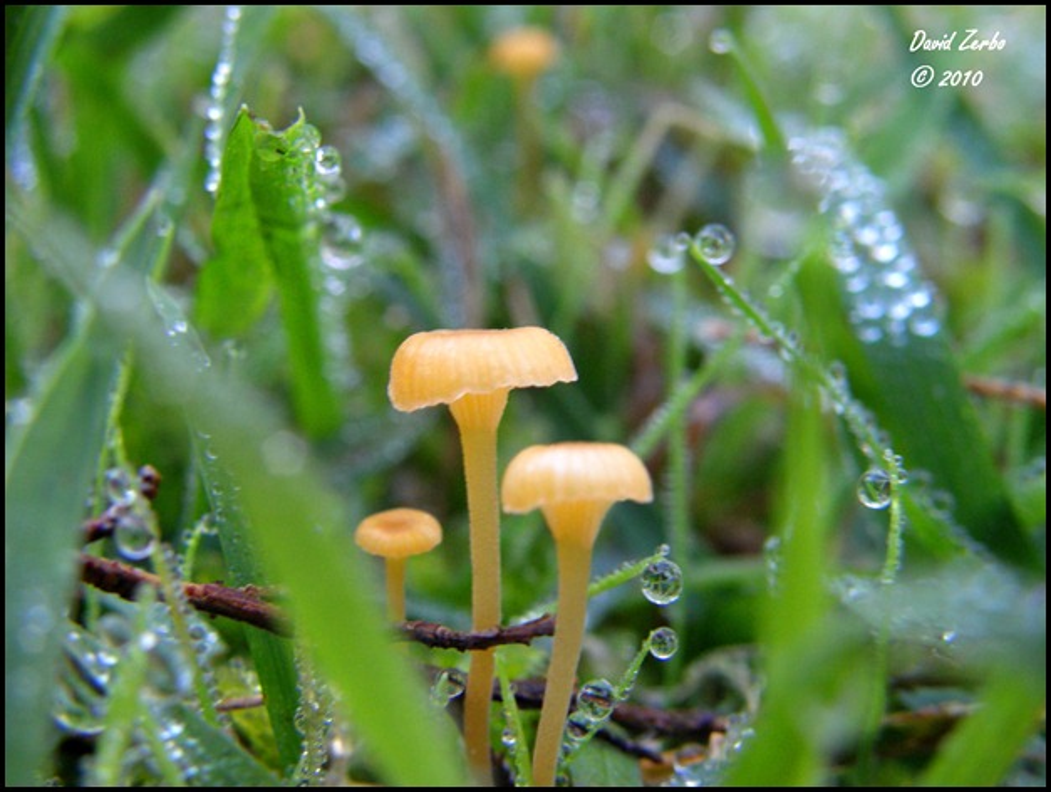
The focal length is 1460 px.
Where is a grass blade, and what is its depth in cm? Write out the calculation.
Location: (904, 348)
Edges: (810, 136), (1021, 566)
Size in pixels = √((1021 − 810)² + (566 − 136)²) = 479 px
True size ≈ 3.5 cm
Distance = focal length × true size / size in pixels = 1460 × 3.5 / 479 = 10.7 cm
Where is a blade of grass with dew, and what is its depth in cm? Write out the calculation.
Location: (277, 521)
Edges: (15, 193), (458, 782)
Size in pixels = √((458 − 15)² + (782 − 193)²) = 737 px
True size ≈ 3.1 cm
Distance = focal length × true size / size in pixels = 1460 × 3.1 / 737 = 6.1 cm
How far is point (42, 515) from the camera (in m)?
0.070
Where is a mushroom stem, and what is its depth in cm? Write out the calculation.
Location: (483, 561)
Edges: (480, 396), (480, 782)
Size in pixels = 782 − 396 = 386 px
True size ≈ 2.1 cm
Distance = focal length × true size / size in pixels = 1460 × 2.1 / 386 = 7.9 cm
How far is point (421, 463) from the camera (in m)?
0.143
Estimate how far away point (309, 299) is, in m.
0.115
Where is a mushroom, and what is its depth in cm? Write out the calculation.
Location: (478, 422)
Edges: (475, 331), (481, 781)
Size in pixels = √((481 − 475)² + (781 − 331)²) = 450 px
True size ≈ 2.3 cm
Distance = focal length × true size / size in pixels = 1460 × 2.3 / 450 = 7.5 cm
